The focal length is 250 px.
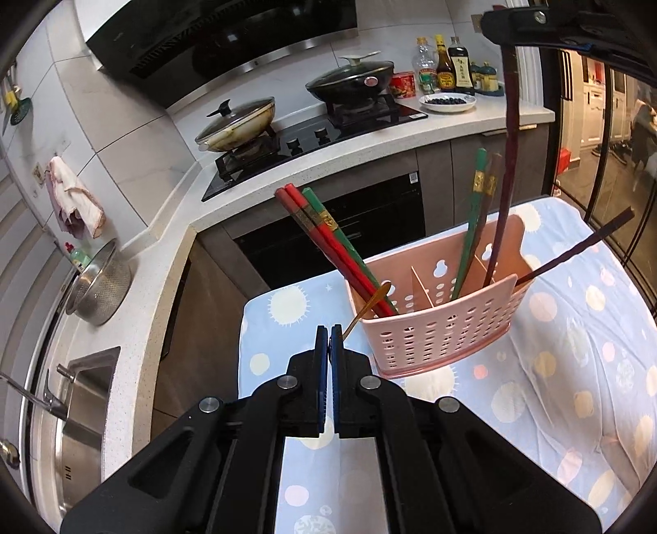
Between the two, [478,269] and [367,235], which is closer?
[478,269]

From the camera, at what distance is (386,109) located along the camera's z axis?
728 millimetres

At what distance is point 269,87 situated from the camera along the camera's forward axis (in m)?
0.883

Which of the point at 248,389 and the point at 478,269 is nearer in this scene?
the point at 478,269

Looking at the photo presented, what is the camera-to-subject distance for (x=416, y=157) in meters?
0.638

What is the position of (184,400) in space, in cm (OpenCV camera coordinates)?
(-30.5, 28.2, 41.4)

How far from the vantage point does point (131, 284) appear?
21.56 inches

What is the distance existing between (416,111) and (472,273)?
2.284 ft

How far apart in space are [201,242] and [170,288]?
9.79 inches

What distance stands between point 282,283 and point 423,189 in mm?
582

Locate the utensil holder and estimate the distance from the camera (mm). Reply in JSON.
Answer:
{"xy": [444, 324], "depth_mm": 192}

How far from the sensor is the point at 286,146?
779 millimetres

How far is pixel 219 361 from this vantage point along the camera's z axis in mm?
602

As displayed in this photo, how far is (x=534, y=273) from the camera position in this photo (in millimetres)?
185

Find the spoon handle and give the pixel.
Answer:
(371, 301)

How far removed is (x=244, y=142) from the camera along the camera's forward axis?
753 mm

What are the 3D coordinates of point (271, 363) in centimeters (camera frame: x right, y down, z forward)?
(-8.3, 14.0, 33.9)

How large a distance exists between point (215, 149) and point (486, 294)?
86.7cm

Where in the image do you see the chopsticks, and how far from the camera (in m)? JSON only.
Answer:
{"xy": [328, 242], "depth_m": 0.195}

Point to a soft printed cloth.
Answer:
(575, 369)

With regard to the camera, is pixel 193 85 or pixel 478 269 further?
pixel 193 85
